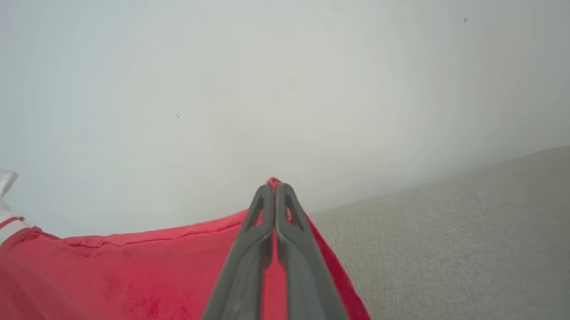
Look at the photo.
the point at [548, 288] depth from viewpoint:
21.6 centimetres
extra depth of the point at [178, 146] over the point at [253, 38]:
10.7 centimetres
the point at [568, 268] z-depth:
22.5 centimetres
